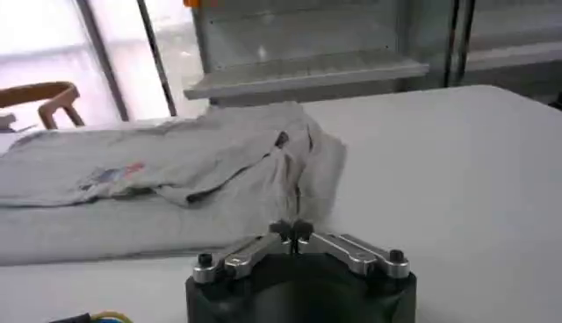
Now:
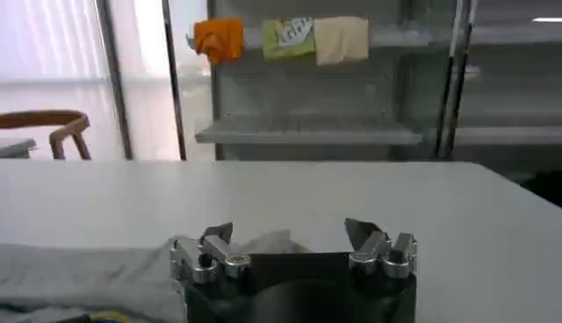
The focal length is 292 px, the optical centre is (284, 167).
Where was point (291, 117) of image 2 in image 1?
[287, 62]
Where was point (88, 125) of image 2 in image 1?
[77, 94]
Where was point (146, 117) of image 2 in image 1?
[136, 80]
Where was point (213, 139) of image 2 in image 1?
[205, 94]
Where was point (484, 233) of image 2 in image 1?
[503, 160]
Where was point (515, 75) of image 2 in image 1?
out of view
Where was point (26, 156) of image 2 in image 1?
[10, 131]
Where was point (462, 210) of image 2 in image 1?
[476, 136]
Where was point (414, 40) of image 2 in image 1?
out of view
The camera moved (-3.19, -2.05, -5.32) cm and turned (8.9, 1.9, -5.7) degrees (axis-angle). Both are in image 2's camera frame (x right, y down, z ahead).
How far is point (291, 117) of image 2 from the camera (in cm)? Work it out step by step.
In image 1: (287, 62)
Lens distortion: small
Without the rotation = (287, 62) rotated by (-8.9, -1.9, 5.7) degrees = (285, 111)
Shift in x = 285 − 291 = -6 px, too small to triangulate
Depth by eye ≈ 145.4 cm
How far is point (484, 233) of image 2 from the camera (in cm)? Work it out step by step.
In image 1: (503, 160)
Lens distortion: small
Without the rotation = (503, 160) rotated by (-8.9, -1.9, 5.7) degrees = (489, 226)
Shift in y = 226 − 233 = -7 px, too small to triangulate
Depth by eye ≈ 35.8 cm
